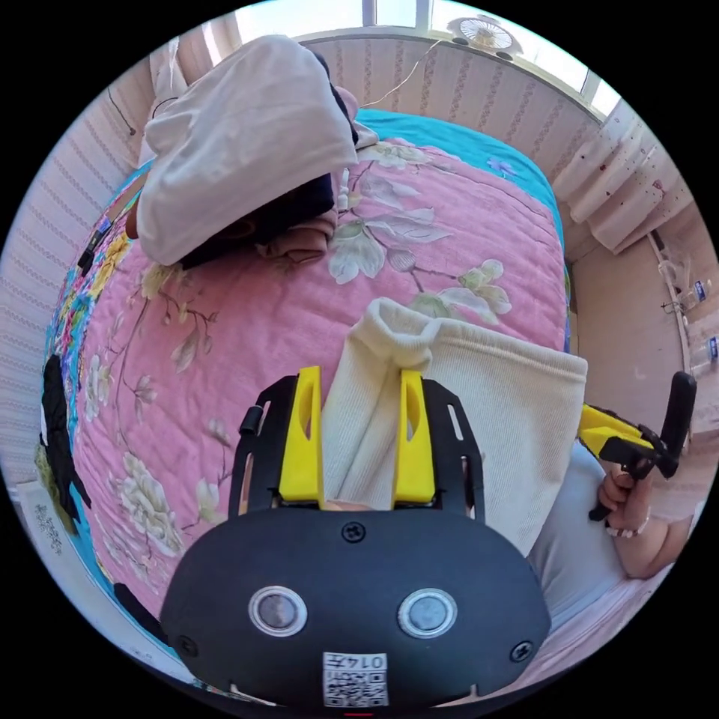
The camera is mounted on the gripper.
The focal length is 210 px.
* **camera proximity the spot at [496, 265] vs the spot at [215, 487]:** the spot at [215, 487]
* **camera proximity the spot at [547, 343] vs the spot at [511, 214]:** the spot at [547, 343]
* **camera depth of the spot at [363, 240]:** 240 mm
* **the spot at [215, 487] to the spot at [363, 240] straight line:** 350 mm
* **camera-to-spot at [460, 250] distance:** 237 mm
